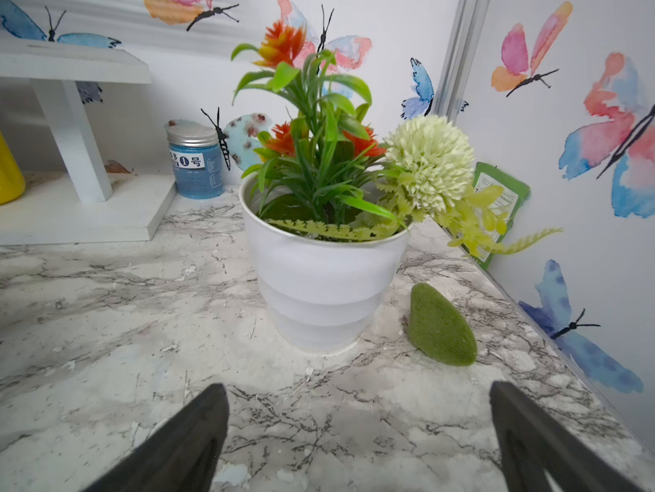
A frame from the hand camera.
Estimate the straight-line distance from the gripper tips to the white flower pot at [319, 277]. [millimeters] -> About 81 mm.
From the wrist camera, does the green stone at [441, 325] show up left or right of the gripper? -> Right.
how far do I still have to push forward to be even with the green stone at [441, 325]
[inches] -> About 4.7 in.
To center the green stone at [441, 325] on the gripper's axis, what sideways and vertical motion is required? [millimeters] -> Right 75 mm and down 76 mm.
